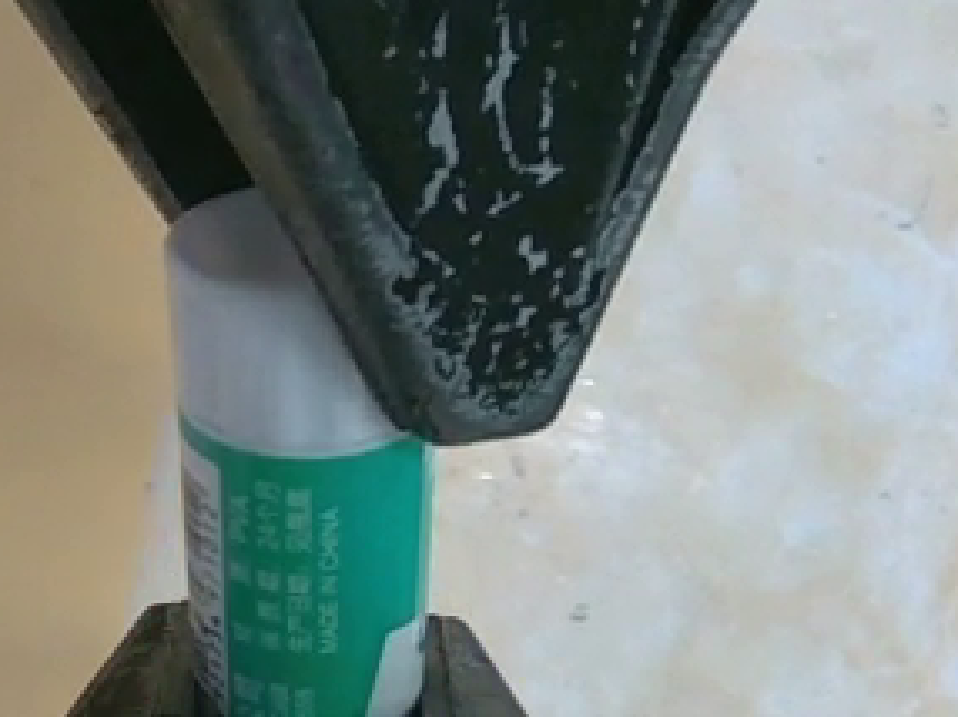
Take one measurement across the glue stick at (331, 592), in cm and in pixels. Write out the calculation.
Real span ≈ 1.8 cm
Opposite edges: (188, 601), (422, 587)
Span in the image = √((422 − 188)² + (601 − 587)²) = 234 px
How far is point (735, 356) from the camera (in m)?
0.24
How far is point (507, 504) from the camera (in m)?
0.24
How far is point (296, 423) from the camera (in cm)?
9.8
